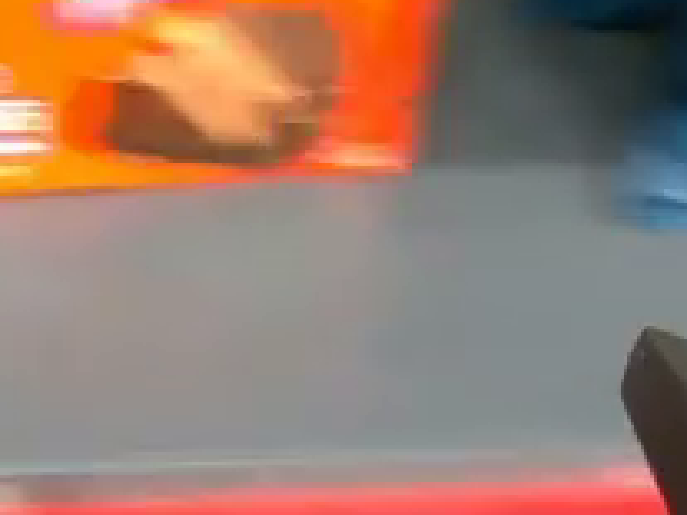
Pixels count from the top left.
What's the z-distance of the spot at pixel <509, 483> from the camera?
26.5 cm.
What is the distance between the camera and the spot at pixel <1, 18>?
30.1 cm.
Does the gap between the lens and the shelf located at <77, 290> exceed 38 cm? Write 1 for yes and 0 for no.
0
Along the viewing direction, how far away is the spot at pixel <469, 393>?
28.7 cm.
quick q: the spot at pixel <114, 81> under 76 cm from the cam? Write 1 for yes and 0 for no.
1
